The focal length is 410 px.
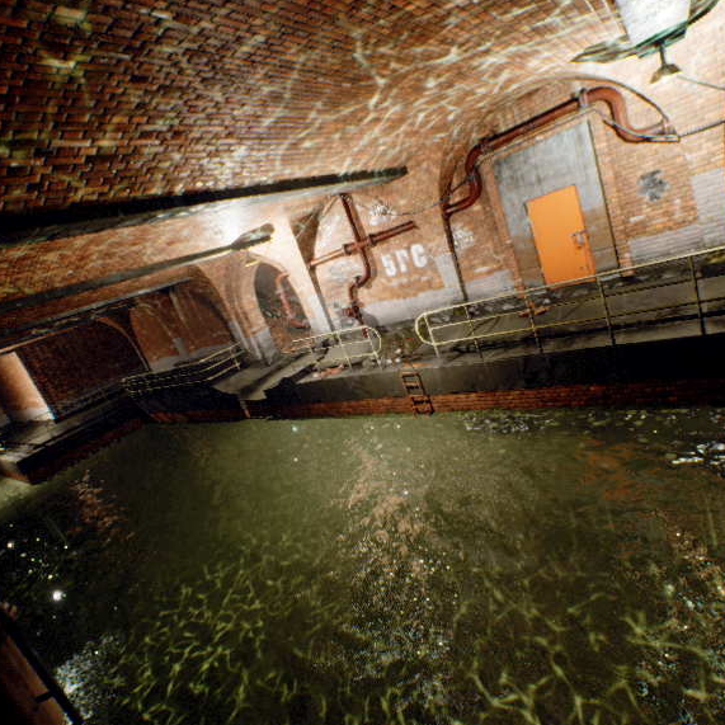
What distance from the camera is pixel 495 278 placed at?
10.1 metres

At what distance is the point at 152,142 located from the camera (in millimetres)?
3770

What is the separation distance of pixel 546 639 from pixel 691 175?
9104 mm

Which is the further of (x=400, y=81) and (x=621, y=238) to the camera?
(x=621, y=238)

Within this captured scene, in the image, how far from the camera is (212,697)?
979 cm

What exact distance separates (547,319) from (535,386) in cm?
183

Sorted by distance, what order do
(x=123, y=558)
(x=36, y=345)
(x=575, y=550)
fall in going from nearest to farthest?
(x=575, y=550) < (x=123, y=558) < (x=36, y=345)

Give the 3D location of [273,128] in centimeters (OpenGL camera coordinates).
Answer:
(-102, 270, -461)

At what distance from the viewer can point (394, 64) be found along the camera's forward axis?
4.22 metres

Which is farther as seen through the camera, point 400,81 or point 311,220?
point 311,220

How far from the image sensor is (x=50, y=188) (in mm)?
3638

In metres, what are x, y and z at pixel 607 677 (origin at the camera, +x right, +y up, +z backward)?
(4.29, -5.47, -7.20)

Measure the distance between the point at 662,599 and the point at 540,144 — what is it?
30.2 feet

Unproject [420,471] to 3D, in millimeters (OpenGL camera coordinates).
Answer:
(1623, -2974, -11266)

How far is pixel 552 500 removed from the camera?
9.22 m

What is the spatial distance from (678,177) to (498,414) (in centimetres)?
565

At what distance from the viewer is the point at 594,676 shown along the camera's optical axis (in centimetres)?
729

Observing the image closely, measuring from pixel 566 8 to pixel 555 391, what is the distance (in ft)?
20.3

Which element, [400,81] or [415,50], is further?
[400,81]

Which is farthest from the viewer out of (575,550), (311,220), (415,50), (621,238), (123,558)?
(123,558)

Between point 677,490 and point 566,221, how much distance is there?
574cm

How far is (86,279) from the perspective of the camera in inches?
333

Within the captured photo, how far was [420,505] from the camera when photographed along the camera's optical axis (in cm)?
1186
